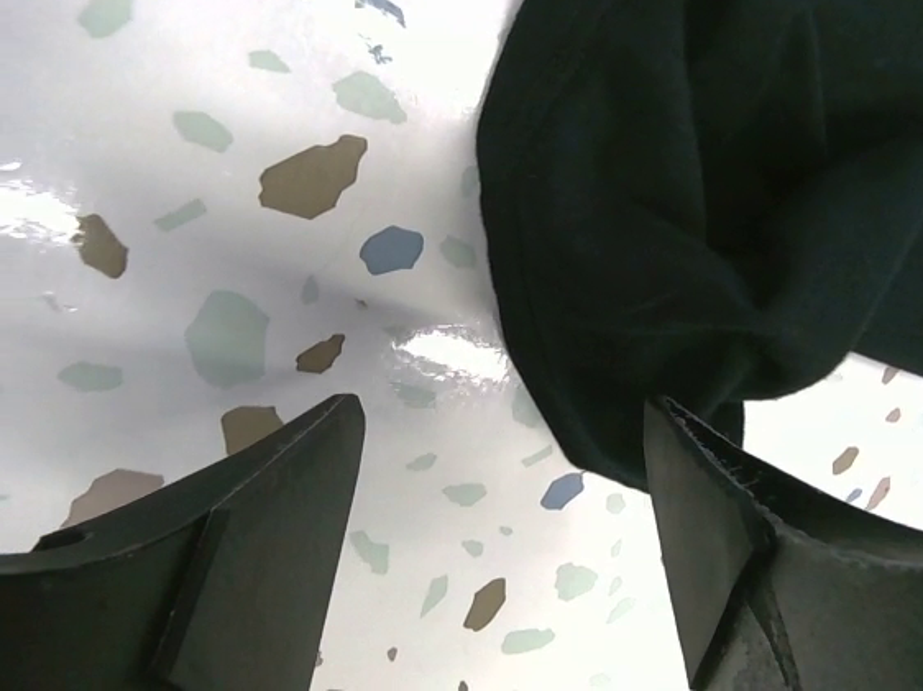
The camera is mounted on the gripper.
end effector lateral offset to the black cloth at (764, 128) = right by 0.077 meters
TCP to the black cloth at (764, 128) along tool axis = 0.085 meters
